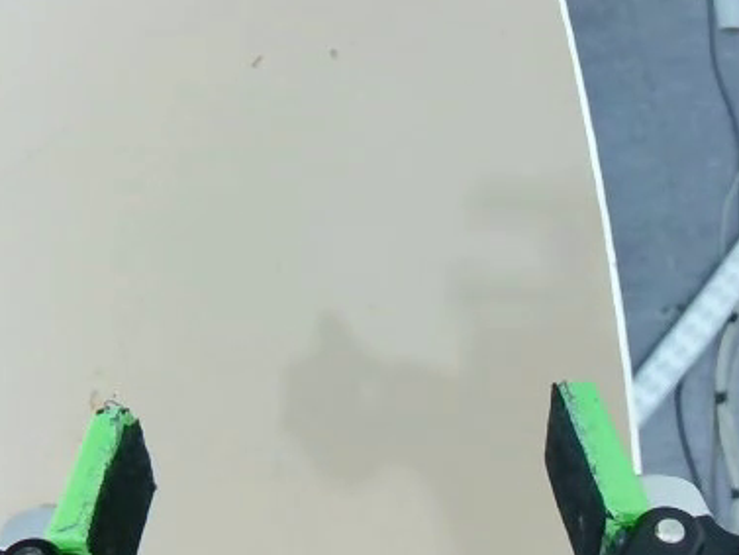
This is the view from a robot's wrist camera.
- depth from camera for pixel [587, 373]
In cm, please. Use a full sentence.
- The camera is separated from pixel [587, 373] by 25.5 cm.
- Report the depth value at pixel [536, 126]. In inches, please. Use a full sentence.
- Relative to the camera, pixel [536, 126] sits at a depth of 10.4 in.
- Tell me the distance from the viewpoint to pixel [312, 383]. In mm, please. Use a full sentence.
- Pixel [312, 383] has a depth from the camera of 273 mm.
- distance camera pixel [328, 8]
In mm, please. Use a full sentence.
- Measured from the camera, pixel [328, 8] is 284 mm away.
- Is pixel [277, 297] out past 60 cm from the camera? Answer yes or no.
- no
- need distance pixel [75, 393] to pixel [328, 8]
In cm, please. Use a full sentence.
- The Euclidean distance from pixel [75, 393] to pixel [328, 8] measures 19.8 cm.
